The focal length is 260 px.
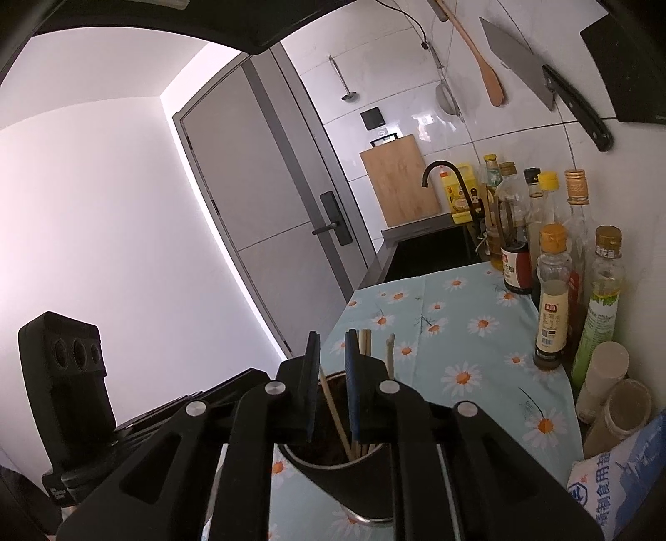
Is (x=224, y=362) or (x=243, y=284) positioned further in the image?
(x=243, y=284)

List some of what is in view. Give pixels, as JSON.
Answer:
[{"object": "blue-and-white bag", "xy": [624, 479]}]

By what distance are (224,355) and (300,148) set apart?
130.0cm

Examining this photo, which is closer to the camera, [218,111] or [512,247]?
[512,247]

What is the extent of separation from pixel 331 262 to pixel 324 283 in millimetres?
148

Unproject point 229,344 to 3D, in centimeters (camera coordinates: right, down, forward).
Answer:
(-65.6, 44.4, 153.7)

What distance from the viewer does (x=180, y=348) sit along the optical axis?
123.5cm

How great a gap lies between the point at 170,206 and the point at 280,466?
153.1cm

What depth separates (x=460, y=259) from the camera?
0.765 meters

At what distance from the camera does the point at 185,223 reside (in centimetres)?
139.4

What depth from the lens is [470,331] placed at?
1.343 feet

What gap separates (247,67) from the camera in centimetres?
100.1

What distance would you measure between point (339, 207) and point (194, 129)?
1.107 meters

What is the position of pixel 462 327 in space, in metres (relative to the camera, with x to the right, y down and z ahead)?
(0.249, 0.096, 0.430)

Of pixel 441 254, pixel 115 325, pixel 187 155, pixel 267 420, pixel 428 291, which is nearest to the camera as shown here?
pixel 267 420

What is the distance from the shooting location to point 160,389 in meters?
1.062

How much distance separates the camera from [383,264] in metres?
0.908

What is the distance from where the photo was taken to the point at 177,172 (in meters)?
1.363
